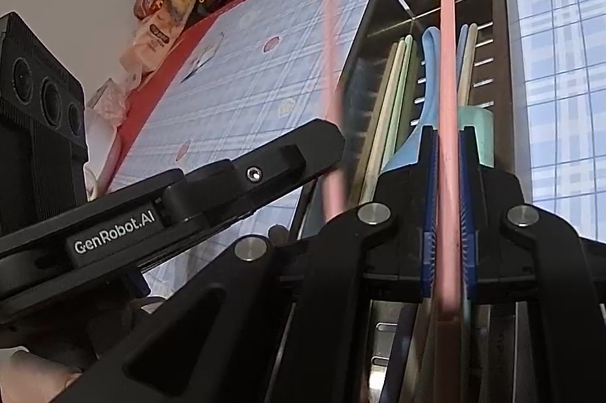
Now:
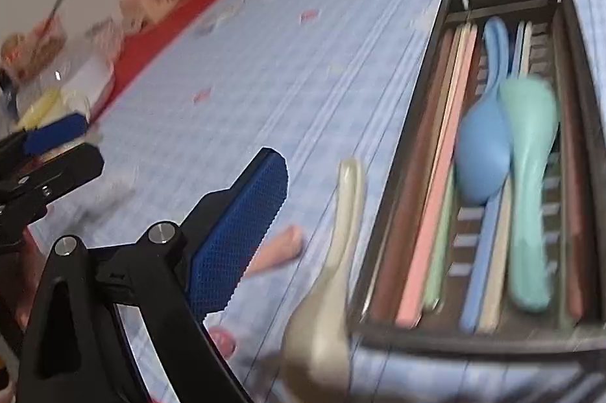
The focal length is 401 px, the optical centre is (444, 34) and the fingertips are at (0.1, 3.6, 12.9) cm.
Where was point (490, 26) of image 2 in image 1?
[427, 36]
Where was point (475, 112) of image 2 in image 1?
[397, 160]
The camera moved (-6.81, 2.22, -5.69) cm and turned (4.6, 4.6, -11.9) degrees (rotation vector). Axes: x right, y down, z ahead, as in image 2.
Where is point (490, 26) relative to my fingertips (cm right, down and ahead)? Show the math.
Match in image 1: (427, 36)
Lens distortion: small
Without the rotation = (427, 36) rotated by (-4.6, -4.6, 11.9) degrees = (391, 61)
Parallax in x = 391 - 490 = -99 px
Pixels from centre = 391 - 444 = -53 px
Depth = (focal length * move right - pixels from centre * move ahead) / parallax = (401 * (-6.81) - (-53) * (-5.69)) / (-99) = (-2730.81 - 301.57) / (-99) = -3032.38 / (-99) = 30.6 cm
Right of the camera = (x - centre x) * depth / focal length = (490 - 444) * 30.6 / 401 = 3.5 cm
Down from the camera = (y - centre y) * depth / focal length = (26 - 34) * 30.6 / 401 = -0.6 cm
Offset = (right, down, depth) - fingertips = (3.5, -0.6, 30.6) - (0.1, 3.6, 12.9) = (3.4, -4.2, 17.7) cm
Is that point where the fingertips would close? no
